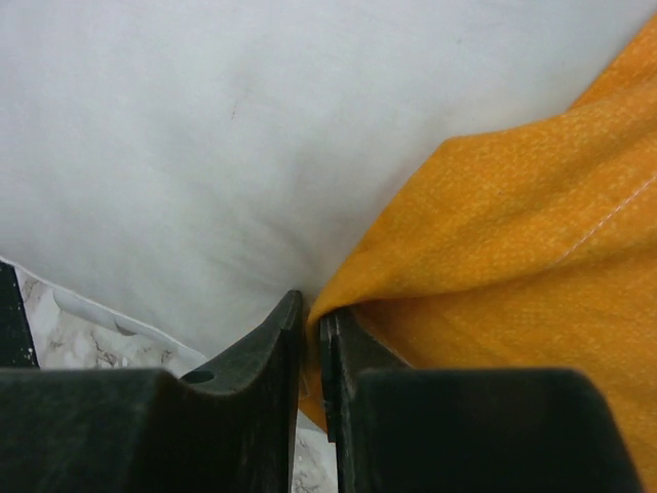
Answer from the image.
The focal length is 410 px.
Figure out whether the orange cloth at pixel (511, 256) lies left or right of the hand.
right
distance camera the orange cloth
I need it in cm. Just the number.
11.5
How much do the fingers need to go left or right to get in line with the white pillow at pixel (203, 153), in cm? Just the number. Positive means left.
3.8
Guess how far the white pillow is from the lens. I need it in cm. Just the number.
14.4
